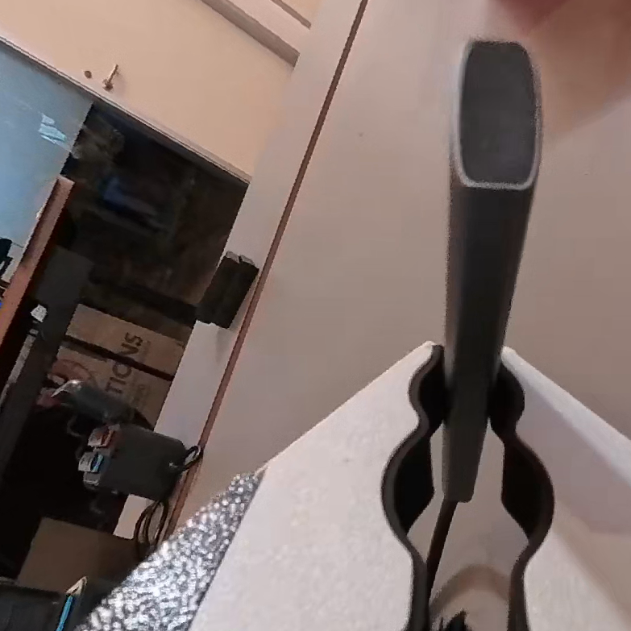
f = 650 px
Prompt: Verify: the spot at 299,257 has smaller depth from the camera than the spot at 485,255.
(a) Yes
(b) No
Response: b

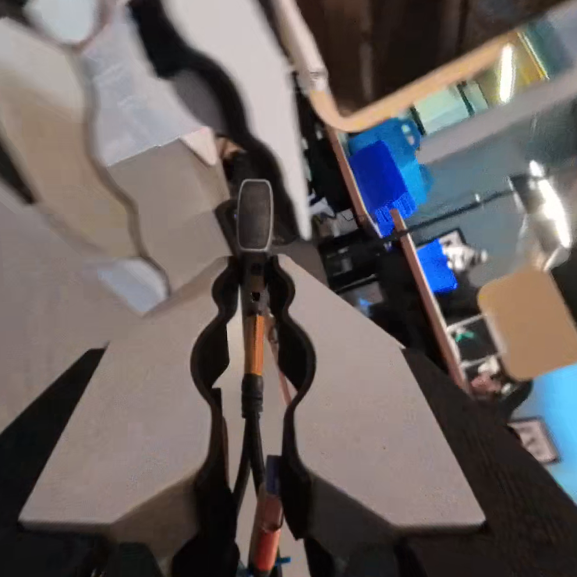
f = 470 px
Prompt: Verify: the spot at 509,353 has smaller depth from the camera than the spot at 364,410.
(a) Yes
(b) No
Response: b

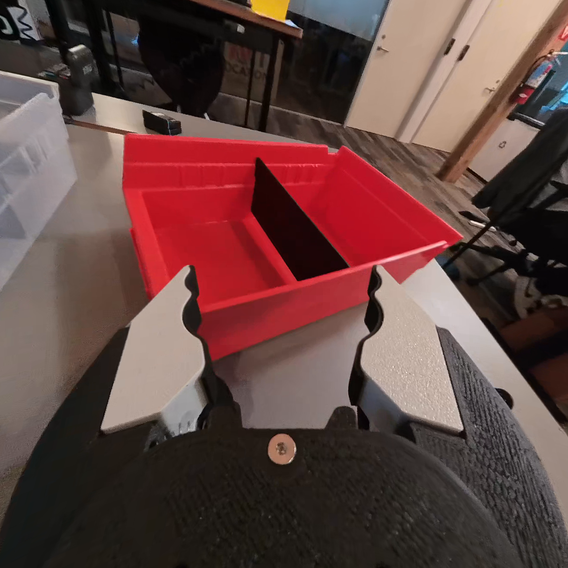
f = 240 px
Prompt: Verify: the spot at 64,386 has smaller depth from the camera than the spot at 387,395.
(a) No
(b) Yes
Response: a

